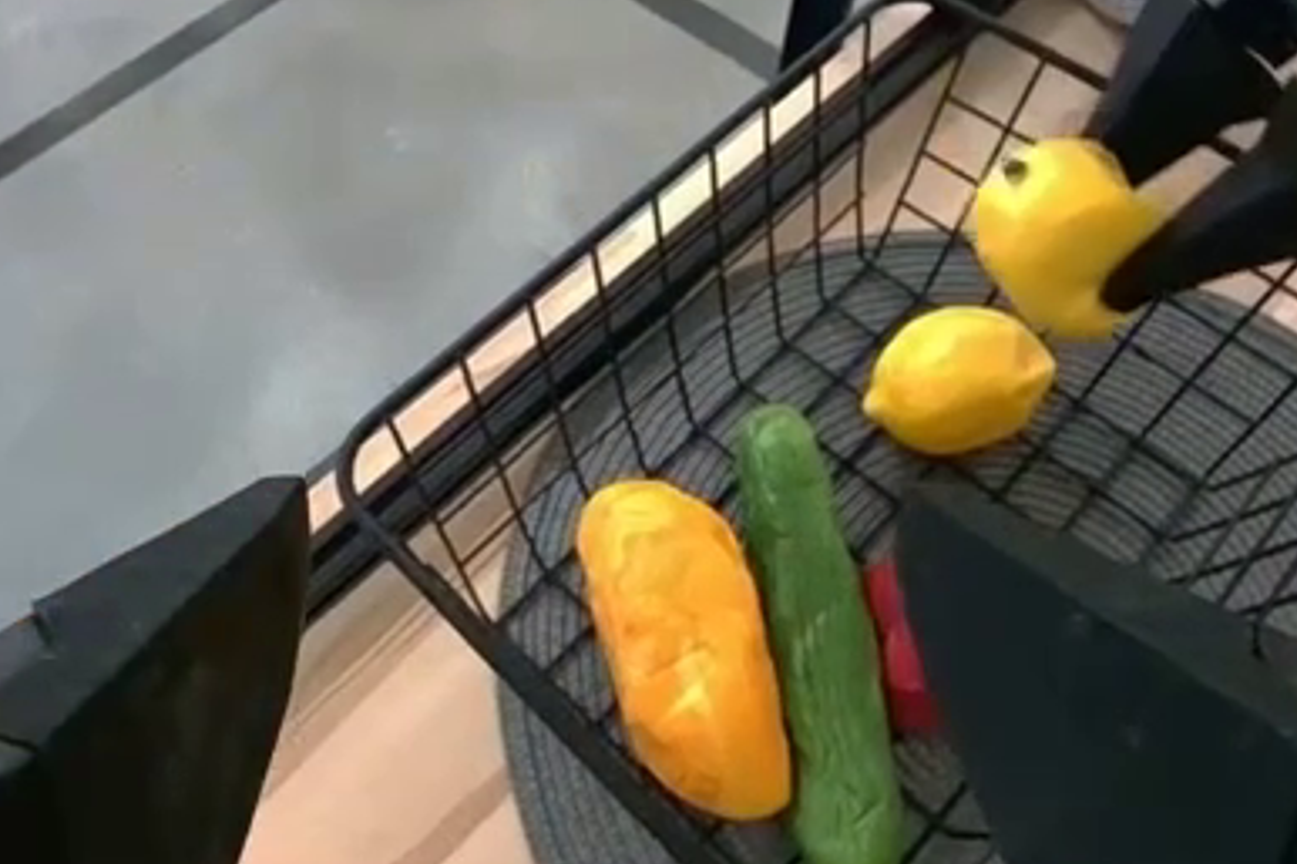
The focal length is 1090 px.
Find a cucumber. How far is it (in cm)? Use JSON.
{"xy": [821, 653], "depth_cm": 35.0}
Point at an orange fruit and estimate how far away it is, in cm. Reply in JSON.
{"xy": [680, 647], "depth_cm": 33.7}
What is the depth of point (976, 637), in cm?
9.2
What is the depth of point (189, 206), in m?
1.644
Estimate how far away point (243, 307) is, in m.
1.536
